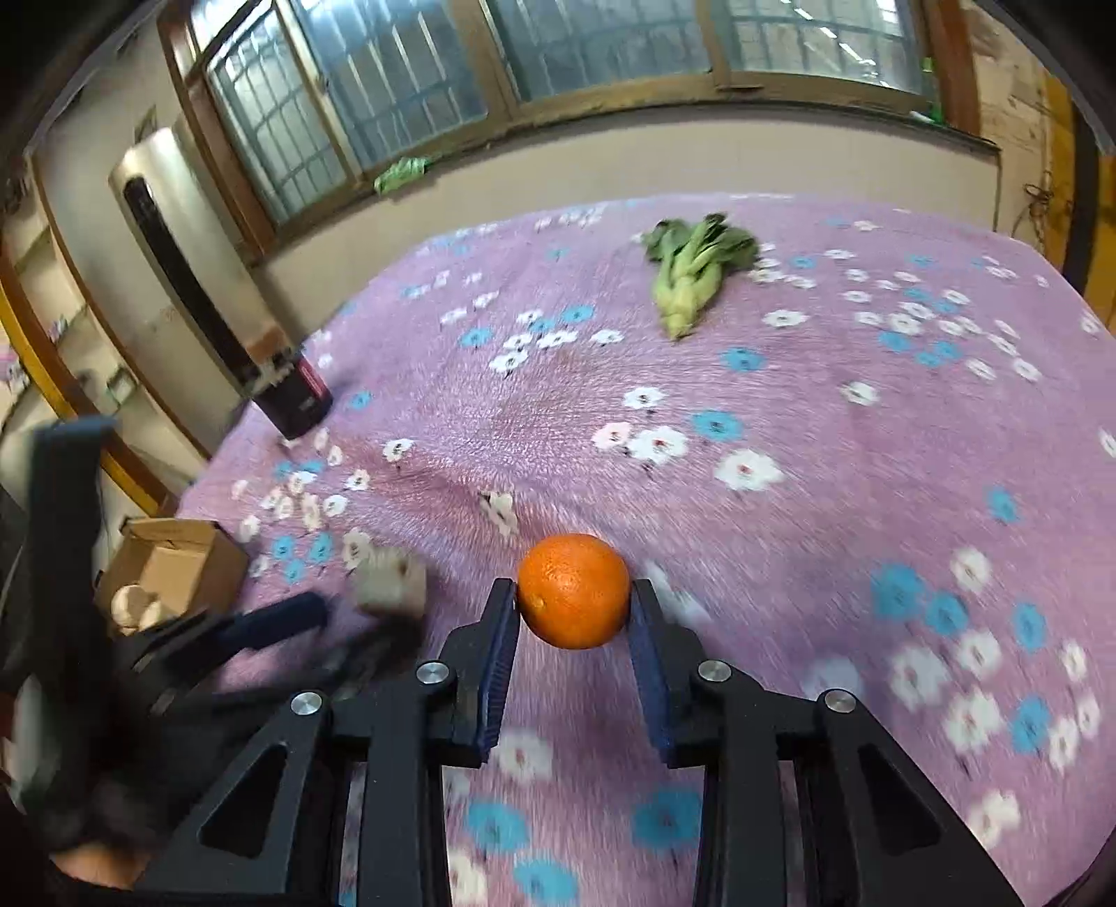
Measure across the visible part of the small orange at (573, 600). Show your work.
True span ≈ 3.2 cm
Endpoints: (573, 534), (573, 648)
Span in the image = 648 - 534 = 114 px
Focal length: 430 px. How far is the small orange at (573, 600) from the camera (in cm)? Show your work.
Depth = focal length * true span / span in the image = 430 * 3.2 / 114 = 12.1 cm
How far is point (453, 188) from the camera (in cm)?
104.2
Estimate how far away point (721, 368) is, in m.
0.214
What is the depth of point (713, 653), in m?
0.129
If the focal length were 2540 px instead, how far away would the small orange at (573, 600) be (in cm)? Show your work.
Depth = focal length * true span / span in the image = 2540 * 3.2 / 114 = 71.3 cm
